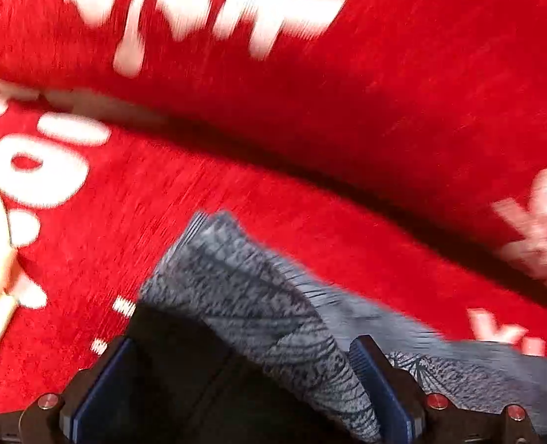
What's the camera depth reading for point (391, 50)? ~14.1 cm
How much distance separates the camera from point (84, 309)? ~15.3 cm
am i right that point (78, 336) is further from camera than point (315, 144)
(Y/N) N
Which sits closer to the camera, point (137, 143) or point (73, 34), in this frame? point (73, 34)
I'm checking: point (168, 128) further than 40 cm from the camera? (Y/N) N
